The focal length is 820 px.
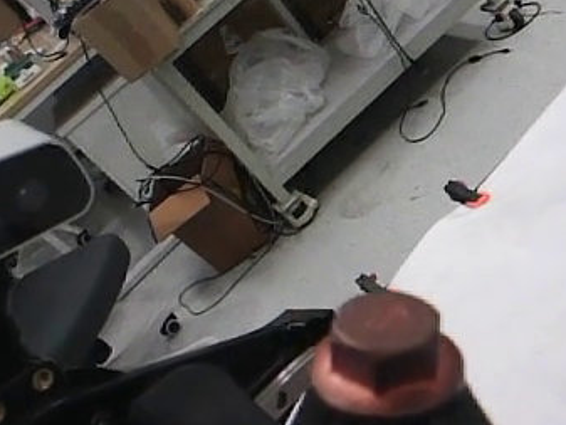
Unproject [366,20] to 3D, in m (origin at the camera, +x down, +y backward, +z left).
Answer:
(-0.634, -2.707, -0.277)

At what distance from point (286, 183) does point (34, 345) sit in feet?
3.328

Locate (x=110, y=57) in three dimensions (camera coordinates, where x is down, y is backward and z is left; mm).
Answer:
(-409, -2254, 452)

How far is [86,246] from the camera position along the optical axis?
2.371m

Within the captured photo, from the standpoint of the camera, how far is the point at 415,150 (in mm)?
2510

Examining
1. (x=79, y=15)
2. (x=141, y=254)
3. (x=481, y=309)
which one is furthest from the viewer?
(x=141, y=254)

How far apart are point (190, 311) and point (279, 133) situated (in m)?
0.644

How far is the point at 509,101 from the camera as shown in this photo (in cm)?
235.4

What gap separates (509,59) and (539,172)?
1904mm

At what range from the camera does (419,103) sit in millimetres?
2714

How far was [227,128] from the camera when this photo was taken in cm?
259.1

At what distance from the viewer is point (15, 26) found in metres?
3.678

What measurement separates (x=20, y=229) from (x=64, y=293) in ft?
7.002

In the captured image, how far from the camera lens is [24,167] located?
0.154 meters

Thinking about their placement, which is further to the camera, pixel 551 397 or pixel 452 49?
pixel 452 49

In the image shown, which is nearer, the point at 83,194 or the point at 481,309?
the point at 83,194

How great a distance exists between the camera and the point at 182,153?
2.778m

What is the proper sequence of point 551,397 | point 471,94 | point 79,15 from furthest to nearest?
point 471,94 → point 79,15 → point 551,397

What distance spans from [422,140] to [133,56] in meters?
0.885

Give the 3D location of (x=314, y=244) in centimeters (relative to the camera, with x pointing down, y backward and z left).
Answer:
(9.7, -251.0, -9.7)

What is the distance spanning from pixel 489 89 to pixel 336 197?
588 mm

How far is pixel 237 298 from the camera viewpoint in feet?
8.495

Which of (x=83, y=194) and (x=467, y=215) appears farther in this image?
(x=467, y=215)
